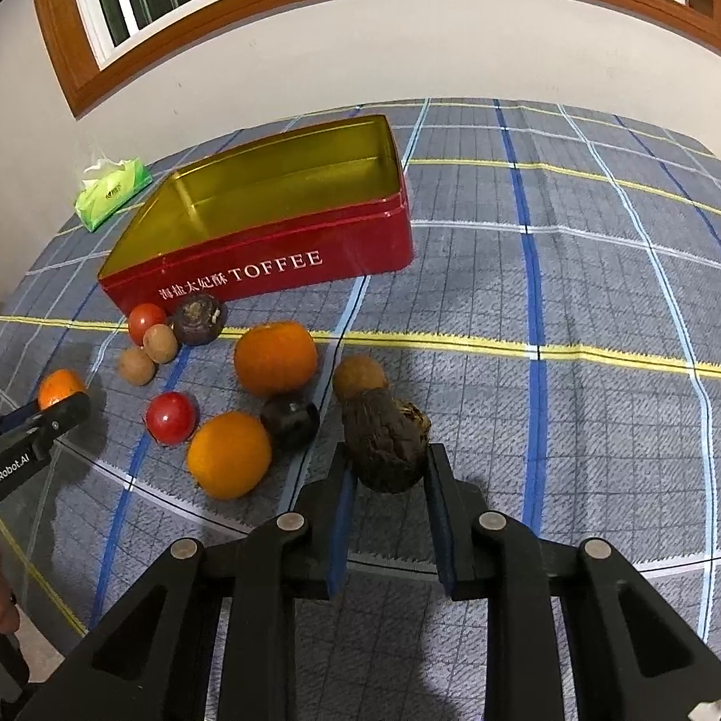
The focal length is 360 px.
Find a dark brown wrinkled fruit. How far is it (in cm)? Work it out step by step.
Position in the image: (386, 446)
Edges: (369, 389), (399, 492)
Size in the image = √((399 - 369)² + (492 - 389)²) = 107 px
Physical size ≈ 3.5 cm
Distance = focal length · physical size / size in the image = 360 · 3.5 / 107 = 11.8 cm
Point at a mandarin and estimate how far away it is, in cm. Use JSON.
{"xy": [277, 355], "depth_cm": 15.3}
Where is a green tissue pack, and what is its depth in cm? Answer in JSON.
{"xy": [110, 183], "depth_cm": 37.1}
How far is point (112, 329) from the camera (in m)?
0.235
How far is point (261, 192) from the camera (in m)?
0.308
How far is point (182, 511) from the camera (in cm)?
14.7
